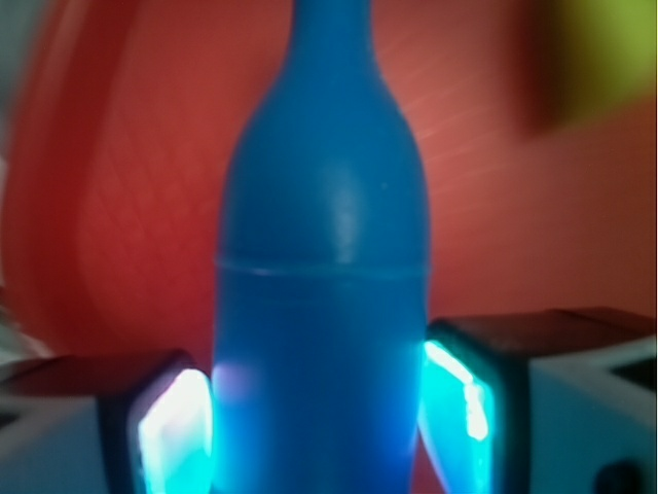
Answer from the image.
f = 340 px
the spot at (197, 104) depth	0.109 m
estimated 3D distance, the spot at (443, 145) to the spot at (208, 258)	0.087 m
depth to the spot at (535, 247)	0.115 m
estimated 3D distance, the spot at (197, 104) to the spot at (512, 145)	0.105 m
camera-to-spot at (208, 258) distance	0.114 m
